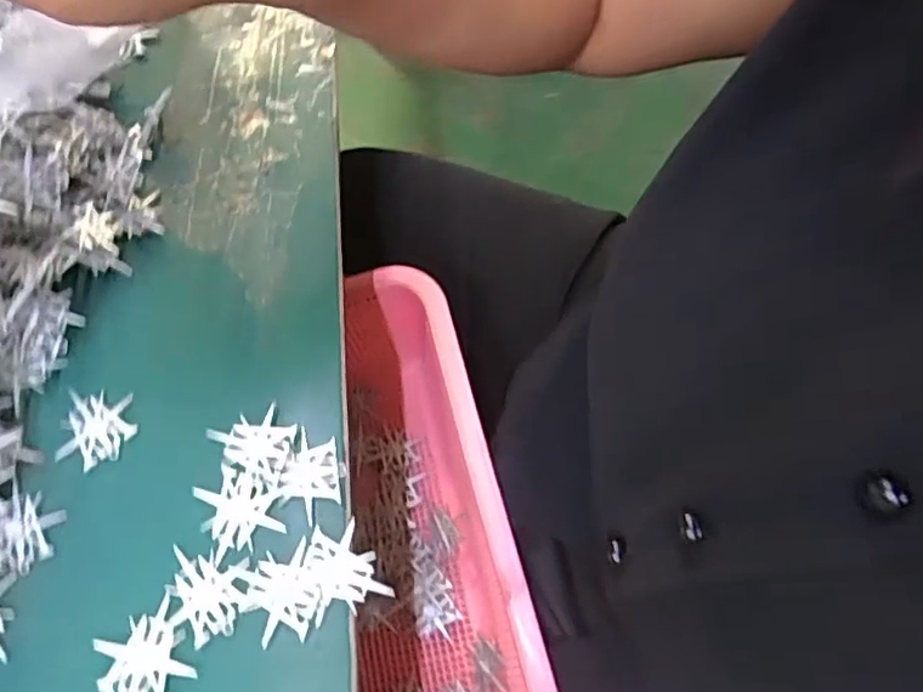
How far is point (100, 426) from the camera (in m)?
0.313
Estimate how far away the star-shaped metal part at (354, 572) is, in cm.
28.4
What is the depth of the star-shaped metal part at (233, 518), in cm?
29.5
